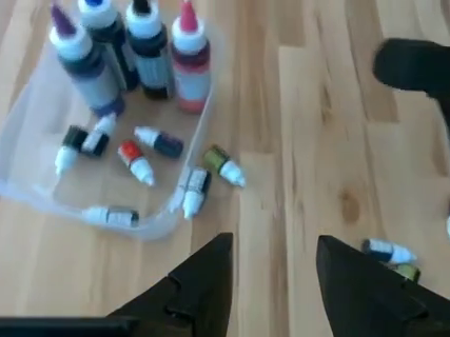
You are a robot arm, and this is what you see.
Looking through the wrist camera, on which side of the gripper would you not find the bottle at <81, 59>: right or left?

right

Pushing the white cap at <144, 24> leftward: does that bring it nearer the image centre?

no

